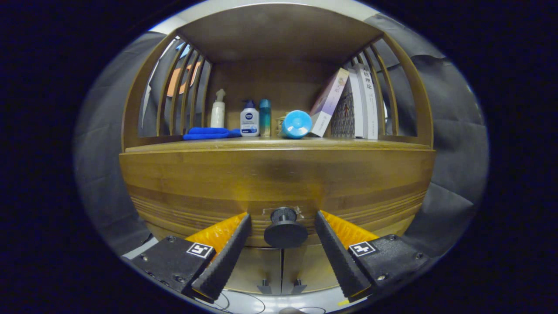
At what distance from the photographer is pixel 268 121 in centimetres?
44.4

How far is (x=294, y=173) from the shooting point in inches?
5.10

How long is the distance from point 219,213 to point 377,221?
8.43 inches

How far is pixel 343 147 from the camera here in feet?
0.421

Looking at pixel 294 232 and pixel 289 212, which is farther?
pixel 289 212

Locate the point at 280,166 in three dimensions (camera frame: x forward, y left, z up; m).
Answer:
(0.127, 0.002, -0.008)

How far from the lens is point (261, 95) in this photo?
1.442ft

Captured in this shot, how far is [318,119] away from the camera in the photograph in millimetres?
302

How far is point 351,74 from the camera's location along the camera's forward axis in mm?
288

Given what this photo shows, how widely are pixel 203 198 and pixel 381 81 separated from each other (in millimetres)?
475

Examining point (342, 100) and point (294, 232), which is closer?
point (294, 232)

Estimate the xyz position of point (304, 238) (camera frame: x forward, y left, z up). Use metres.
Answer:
(0.104, -0.019, -0.080)

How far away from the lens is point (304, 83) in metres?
0.440

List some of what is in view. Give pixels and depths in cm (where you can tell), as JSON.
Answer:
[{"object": "cabinet", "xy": [279, 266]}, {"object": "drawer", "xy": [279, 183], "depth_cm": 13.1}, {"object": "blue cloth", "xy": [209, 133], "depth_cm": 31.6}, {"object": "countertop", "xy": [279, 144], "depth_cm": 12.6}]

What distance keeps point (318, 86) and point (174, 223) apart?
1.956ft

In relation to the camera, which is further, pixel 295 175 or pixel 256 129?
pixel 256 129

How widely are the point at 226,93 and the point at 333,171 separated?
1.583ft

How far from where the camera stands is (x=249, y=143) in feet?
0.409
